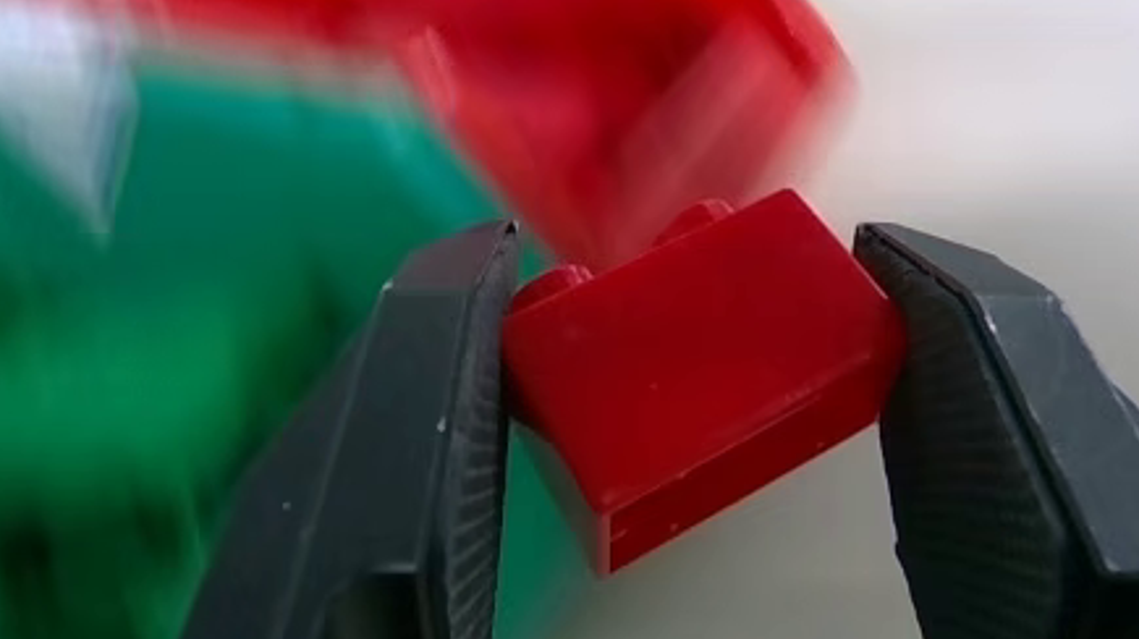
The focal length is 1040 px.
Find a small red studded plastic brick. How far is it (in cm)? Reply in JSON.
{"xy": [684, 375], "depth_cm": 8.6}
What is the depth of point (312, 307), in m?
0.190
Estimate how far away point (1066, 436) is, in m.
0.064
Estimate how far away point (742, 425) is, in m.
0.083
